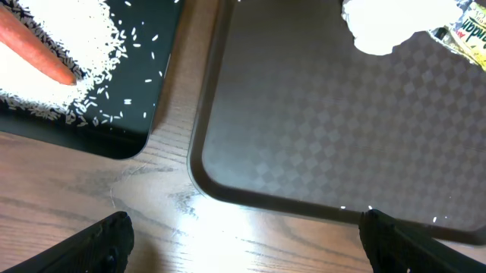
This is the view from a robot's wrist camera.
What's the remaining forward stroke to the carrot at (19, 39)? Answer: 0.154 m
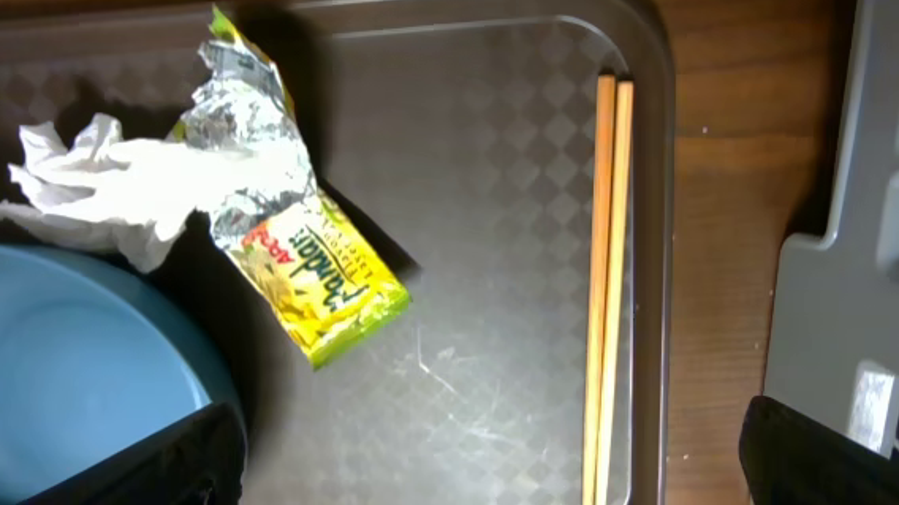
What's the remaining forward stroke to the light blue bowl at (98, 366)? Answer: 0.151 m
